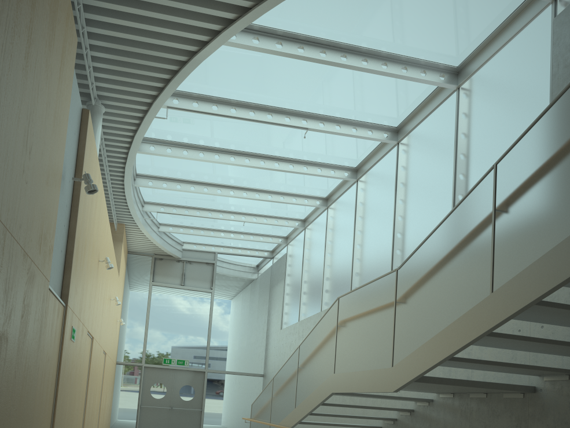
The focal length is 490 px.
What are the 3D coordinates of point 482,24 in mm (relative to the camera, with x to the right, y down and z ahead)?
(2446, -2231, 7029)

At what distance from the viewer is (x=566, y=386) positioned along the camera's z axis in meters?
4.48

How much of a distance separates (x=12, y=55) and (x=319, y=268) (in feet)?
32.5

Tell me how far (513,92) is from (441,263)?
3226mm

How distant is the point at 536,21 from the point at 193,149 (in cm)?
592

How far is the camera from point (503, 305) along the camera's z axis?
339 cm

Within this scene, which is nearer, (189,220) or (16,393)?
(16,393)

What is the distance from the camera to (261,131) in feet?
31.3

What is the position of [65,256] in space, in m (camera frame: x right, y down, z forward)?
(-2.20, 0.42, 5.00)

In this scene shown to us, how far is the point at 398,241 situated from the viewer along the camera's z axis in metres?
8.56

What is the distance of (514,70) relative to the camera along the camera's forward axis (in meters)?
6.67

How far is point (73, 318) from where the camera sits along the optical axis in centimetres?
529

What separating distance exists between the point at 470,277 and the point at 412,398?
318 centimetres

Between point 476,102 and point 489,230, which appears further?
point 476,102

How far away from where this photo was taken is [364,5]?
6725mm

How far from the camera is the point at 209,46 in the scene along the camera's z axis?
6.51 metres

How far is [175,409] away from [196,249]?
5.27 metres

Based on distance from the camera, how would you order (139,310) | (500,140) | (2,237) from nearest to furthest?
(2,237)
(500,140)
(139,310)

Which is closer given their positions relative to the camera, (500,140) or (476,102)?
(500,140)

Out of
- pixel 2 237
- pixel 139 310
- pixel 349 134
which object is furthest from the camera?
pixel 139 310

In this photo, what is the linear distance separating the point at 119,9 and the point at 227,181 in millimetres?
5829

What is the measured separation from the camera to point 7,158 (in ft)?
8.94

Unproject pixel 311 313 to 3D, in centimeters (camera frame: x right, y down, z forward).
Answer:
(66, 243, 1223)
